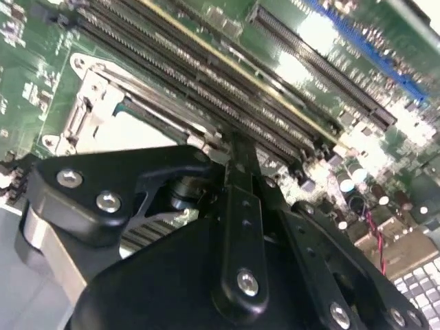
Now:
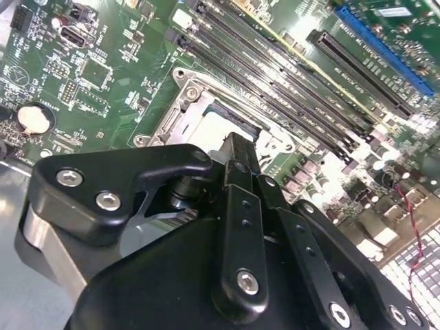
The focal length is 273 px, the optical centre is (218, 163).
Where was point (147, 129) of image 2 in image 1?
[55, 129]
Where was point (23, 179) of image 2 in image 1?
out of view
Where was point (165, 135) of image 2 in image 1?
[74, 137]
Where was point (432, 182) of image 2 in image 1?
[421, 210]
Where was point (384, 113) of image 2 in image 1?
[357, 120]
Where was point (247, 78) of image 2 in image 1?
[165, 69]
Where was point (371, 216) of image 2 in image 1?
hidden
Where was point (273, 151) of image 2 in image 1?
hidden
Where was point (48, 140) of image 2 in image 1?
out of view
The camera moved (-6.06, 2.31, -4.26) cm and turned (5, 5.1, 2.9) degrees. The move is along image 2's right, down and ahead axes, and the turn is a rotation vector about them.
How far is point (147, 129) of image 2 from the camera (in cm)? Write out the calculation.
In image 1: (55, 129)
Lens distortion: small
With the camera's turn undone = (55, 129) rotated by (-5, -5.1, -2.9) degrees = (20, 161)
Shift in x = 20 - 147 = -127 px
Pixels from centre = 20 - 218 = -198 px
Depth = (focal length × move right - pixels from centre × move ahead) / shift = (273 × (-6.06) - (-198) × (-4.26)) / (-127) = (-1654.38 - 843.48) / (-127) = -2497.86 / (-127) = 19.7 cm
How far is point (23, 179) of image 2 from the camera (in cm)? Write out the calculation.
In image 1: out of view, so can't triangulate
Estimated depth ≈ 19.5 cm
